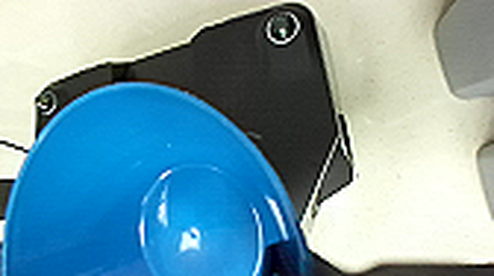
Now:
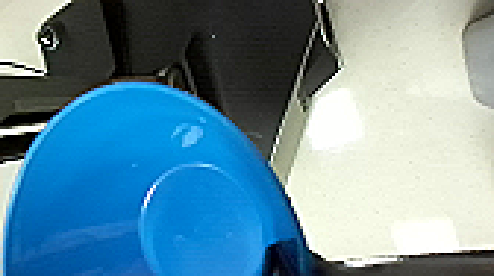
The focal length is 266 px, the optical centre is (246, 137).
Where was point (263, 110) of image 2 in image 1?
hidden
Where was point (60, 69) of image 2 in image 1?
hidden
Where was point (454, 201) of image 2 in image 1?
out of view
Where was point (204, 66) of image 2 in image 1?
hidden
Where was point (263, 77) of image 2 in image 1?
hidden
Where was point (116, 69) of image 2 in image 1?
hidden
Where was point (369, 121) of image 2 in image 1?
[375, 231]
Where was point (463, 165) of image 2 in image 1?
out of view
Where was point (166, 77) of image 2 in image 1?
hidden
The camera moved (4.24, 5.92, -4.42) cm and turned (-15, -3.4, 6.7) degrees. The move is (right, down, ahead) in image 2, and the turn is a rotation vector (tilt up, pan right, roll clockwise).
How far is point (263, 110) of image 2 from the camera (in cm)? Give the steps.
Same point in image 1: hidden, so can't triangulate
Estimated depth ~ 44.4 cm
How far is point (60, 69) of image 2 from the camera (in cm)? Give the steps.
Same point in image 1: hidden, so can't triangulate
Estimated depth ~ 62.5 cm
